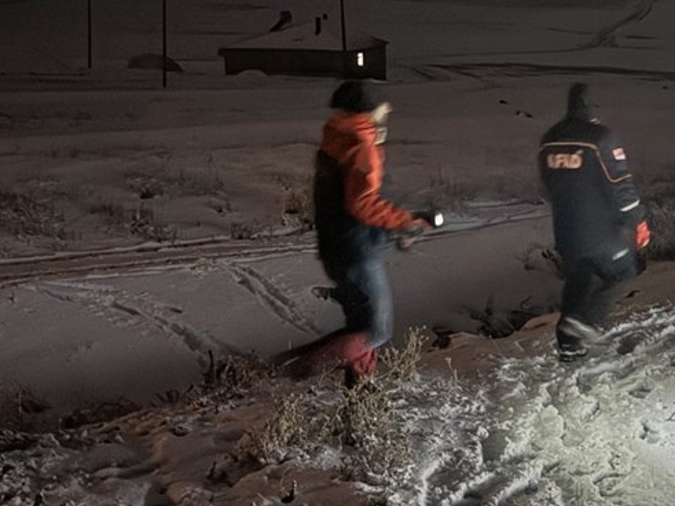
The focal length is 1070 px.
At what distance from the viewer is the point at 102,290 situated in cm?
1140

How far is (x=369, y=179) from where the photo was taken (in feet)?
20.4

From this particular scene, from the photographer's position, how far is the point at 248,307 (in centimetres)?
1105

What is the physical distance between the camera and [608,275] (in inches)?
292

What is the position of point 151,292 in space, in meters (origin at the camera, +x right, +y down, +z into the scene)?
(-1.86, 0.38, 11.39)

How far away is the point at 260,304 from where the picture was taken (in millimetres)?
11153

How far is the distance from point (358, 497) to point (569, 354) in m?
2.91

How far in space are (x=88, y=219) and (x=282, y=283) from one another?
4.49 meters

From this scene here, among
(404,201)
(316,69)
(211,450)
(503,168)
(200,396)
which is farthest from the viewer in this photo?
(316,69)

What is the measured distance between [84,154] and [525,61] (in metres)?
37.2

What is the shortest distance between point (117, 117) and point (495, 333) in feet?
69.7

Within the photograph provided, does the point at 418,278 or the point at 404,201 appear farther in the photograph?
the point at 404,201

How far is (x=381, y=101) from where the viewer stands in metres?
6.43

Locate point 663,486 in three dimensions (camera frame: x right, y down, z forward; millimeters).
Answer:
(1646, 1184, 5326)

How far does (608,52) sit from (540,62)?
7.04 metres

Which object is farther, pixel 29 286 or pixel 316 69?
pixel 316 69

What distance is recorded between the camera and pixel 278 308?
11056 millimetres

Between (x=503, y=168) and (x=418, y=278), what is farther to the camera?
(x=503, y=168)

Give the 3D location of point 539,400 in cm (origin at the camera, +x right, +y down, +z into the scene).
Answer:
(128, 94, 674)

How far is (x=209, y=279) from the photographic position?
11.9 m

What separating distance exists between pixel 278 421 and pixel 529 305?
20.3ft

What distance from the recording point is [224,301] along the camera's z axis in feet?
36.7

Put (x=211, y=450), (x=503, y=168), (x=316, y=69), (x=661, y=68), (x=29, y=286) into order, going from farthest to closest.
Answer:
(x=661, y=68) > (x=316, y=69) > (x=503, y=168) > (x=29, y=286) > (x=211, y=450)
